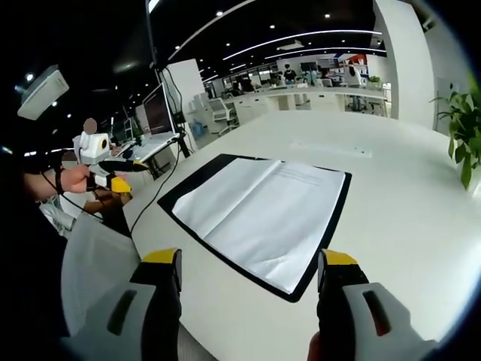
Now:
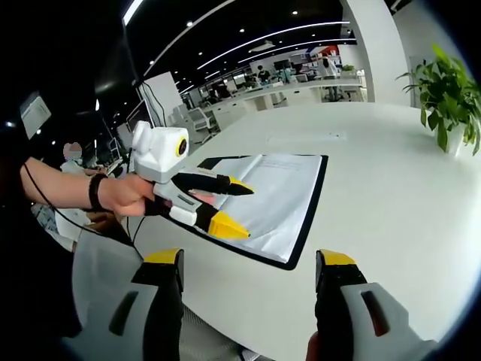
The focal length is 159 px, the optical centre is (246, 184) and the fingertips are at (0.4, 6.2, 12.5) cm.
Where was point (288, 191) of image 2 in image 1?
[304, 210]
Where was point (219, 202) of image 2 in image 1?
[226, 210]
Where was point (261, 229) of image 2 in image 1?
[269, 251]
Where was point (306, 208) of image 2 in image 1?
[321, 234]
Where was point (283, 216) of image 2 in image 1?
[295, 240]
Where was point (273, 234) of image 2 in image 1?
[282, 260]
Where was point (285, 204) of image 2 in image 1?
[299, 226]
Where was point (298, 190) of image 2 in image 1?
[315, 210]
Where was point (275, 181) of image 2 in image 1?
[291, 196]
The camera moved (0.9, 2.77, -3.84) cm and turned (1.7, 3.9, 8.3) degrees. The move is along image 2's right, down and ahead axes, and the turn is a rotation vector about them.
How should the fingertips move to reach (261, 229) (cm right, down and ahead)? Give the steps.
Same point in image 1: (269, 251)
Lens distortion: too large to triangulate
Depth by eye ≈ 26.4 cm
Right of the camera ≈ 2.6 cm
Down from the camera ≈ 7.7 cm
From the fingertips = (right, down, depth) - fingertips = (2.6, 7.7, 26.4) - (0.4, 6.2, 12.5) = (2.2, 1.5, 13.9) cm
If I closed now, would that point be between the fingertips? no
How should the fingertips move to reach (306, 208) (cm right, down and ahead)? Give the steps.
Same point in image 1: (321, 234)
Lens distortion: too large to triangulate
Depth by eye ≈ 27.3 cm
Right of the camera ≈ 10.9 cm
Down from the camera ≈ 4.5 cm
From the fingertips = (right, down, depth) - fingertips = (10.9, 4.5, 27.3) - (0.4, 6.2, 12.5) = (10.5, -1.7, 14.8) cm
If I closed now, would that point be between the fingertips? no
